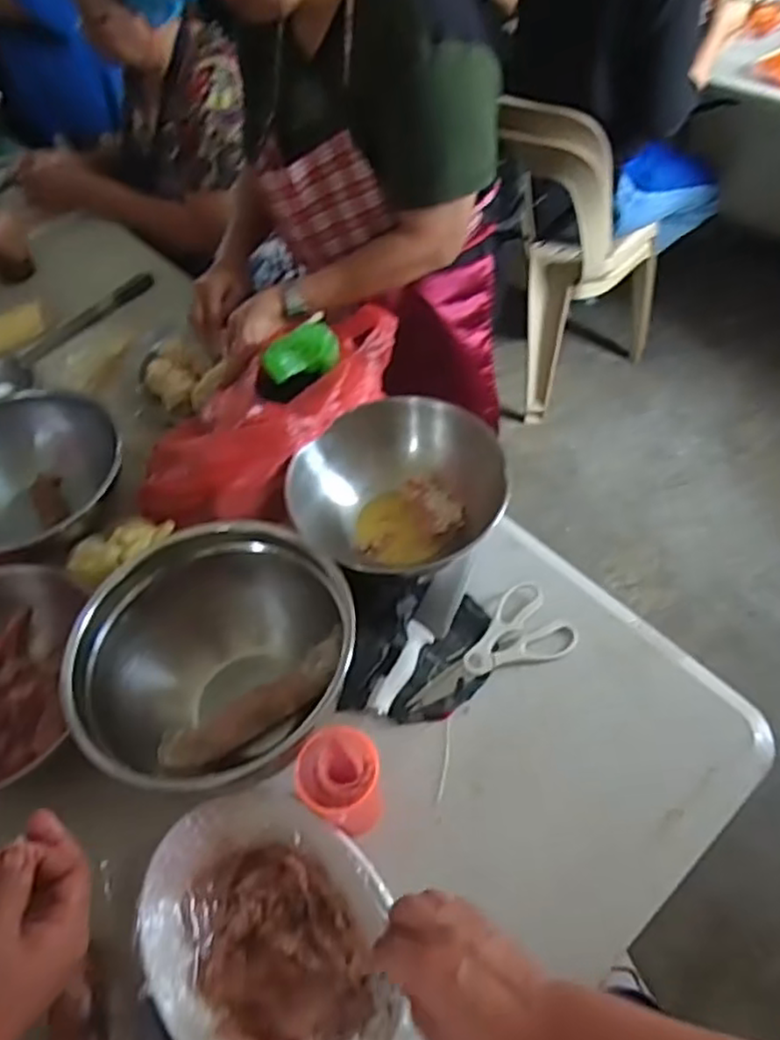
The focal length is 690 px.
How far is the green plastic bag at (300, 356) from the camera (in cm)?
87.4
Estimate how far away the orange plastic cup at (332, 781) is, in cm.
60.5
